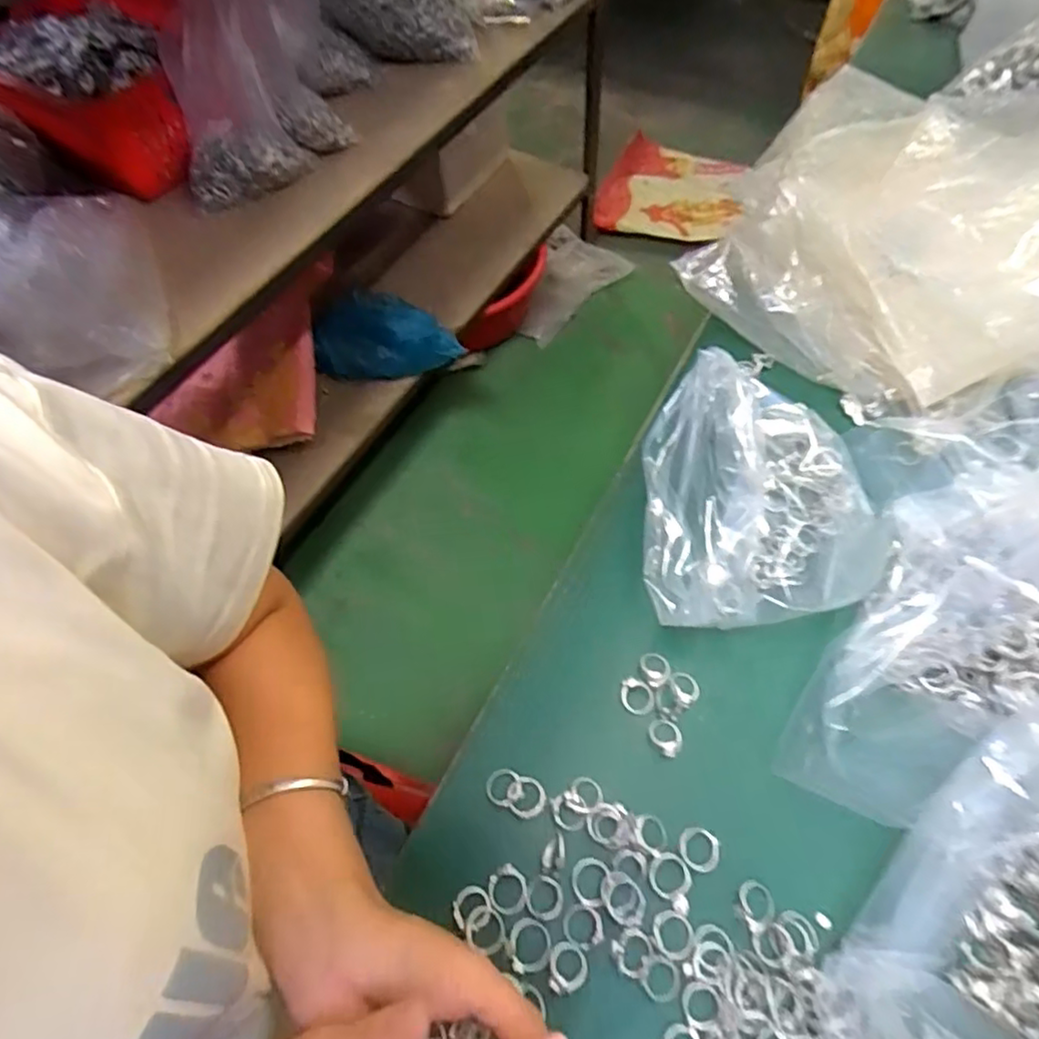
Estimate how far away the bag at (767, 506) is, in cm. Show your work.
Opposite edges: (719, 348), (719, 629)
Real size ≈ 18.9 cm
Apparent size = 629 - 348 = 281 px
Focal length ≈ 640 px
Distance = focal length · real size / apparent size = 640 · 18.9 / 281 = 43.0 cm
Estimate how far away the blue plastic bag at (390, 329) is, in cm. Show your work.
Opposite edges: (314, 351), (466, 351)
Real size ≈ 28.5 cm
Apparent size = 466 - 314 = 152 px
Distance = focal length · real size / apparent size = 640 · 28.5 / 152 = 120.0 cm
